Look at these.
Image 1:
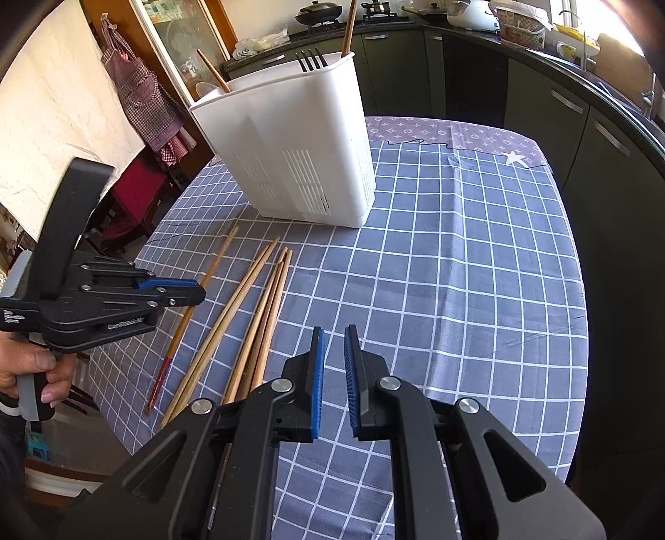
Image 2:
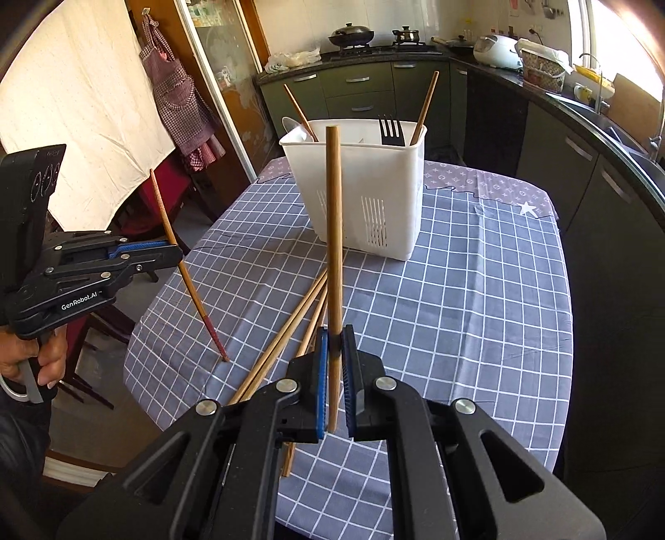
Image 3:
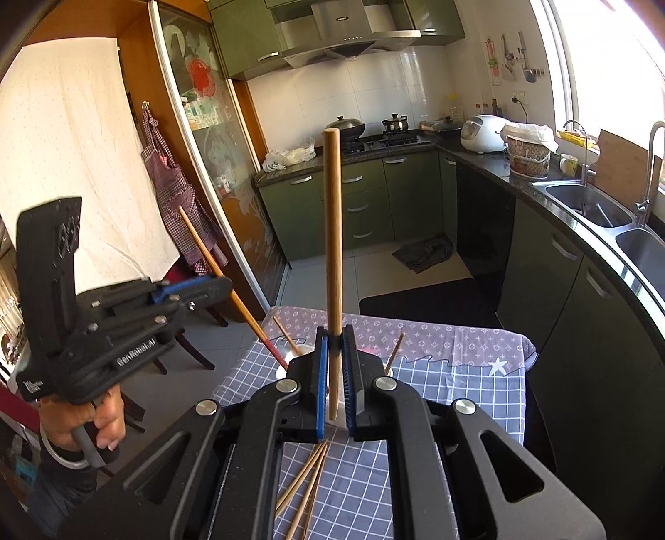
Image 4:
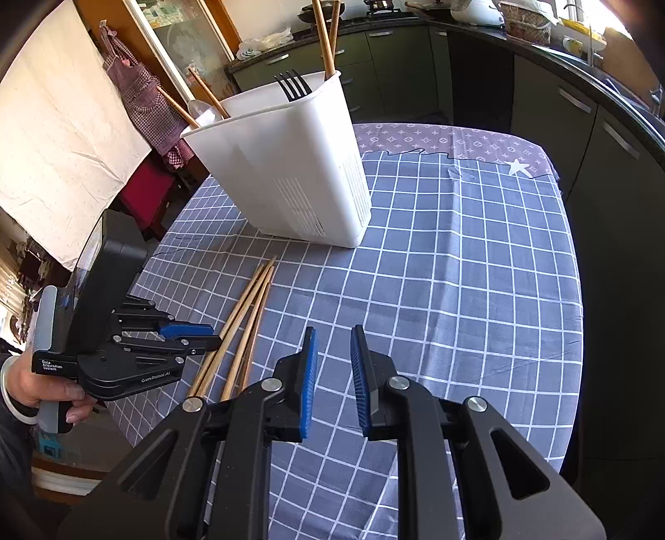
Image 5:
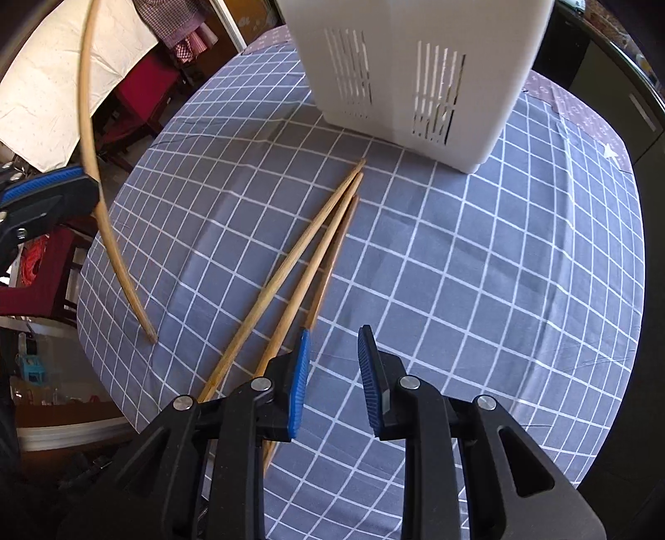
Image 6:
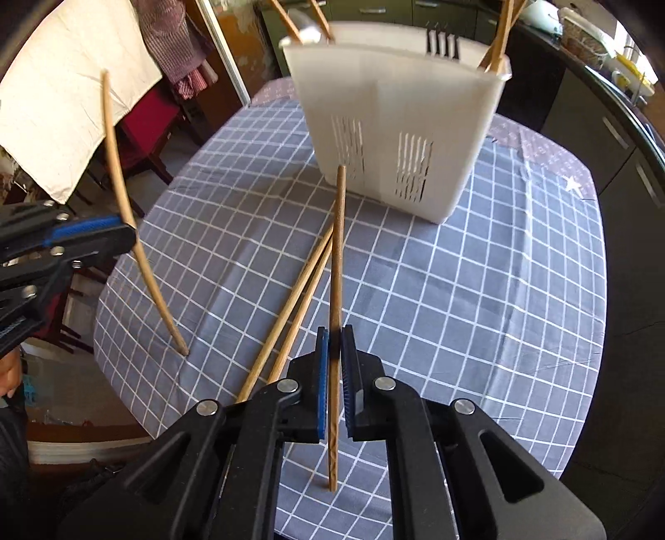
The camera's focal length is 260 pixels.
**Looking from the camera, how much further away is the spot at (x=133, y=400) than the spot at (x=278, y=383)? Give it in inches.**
4.8 inches

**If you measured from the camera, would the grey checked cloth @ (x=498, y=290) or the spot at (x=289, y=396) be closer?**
the spot at (x=289, y=396)

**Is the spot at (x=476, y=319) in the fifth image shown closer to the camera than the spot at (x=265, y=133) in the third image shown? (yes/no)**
yes

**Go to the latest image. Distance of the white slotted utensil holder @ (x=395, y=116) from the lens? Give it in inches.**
5.4 inches

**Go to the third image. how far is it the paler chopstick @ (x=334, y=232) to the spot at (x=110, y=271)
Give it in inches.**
44.5 inches

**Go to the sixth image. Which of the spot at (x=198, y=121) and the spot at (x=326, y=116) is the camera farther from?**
the spot at (x=198, y=121)

